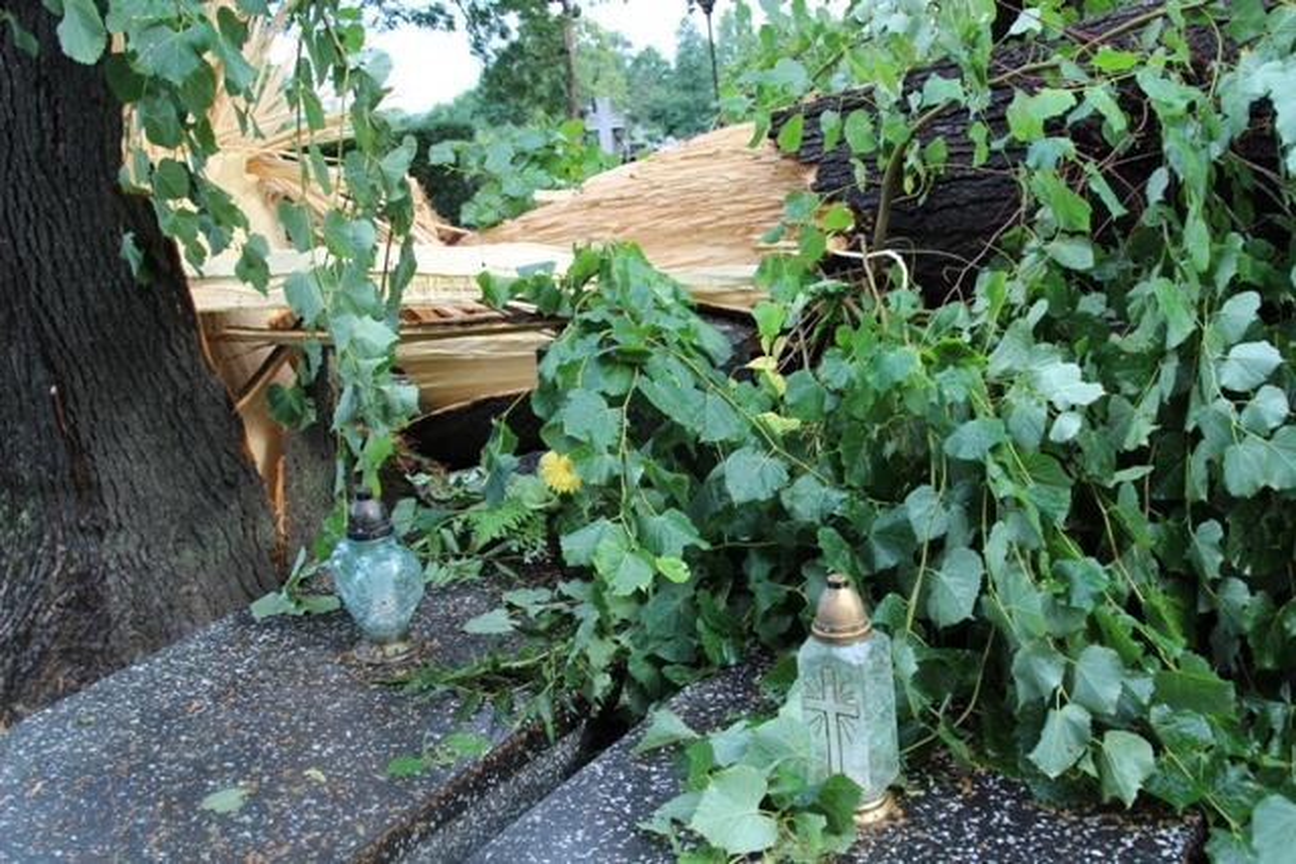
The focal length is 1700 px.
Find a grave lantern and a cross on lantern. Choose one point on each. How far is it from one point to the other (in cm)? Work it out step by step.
Grave lantern: at (849, 699), depth: about 194.2 cm
Cross on lantern: at (831, 713), depth: about 195.0 cm
Gap in the image plane: about 2.6 cm
Depth gap = 195.0 - 194.2 = 0.8 cm
Straight-line distance = sqrt(gap in the image plane^2 + depth gap^2) = sqrt(2.6^2 + 0.8^2) = 2.7 cm
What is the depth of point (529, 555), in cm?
277.0
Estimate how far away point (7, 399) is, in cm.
264.5
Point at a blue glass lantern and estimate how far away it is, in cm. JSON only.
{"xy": [377, 581], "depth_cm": 239.5}
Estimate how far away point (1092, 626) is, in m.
2.074
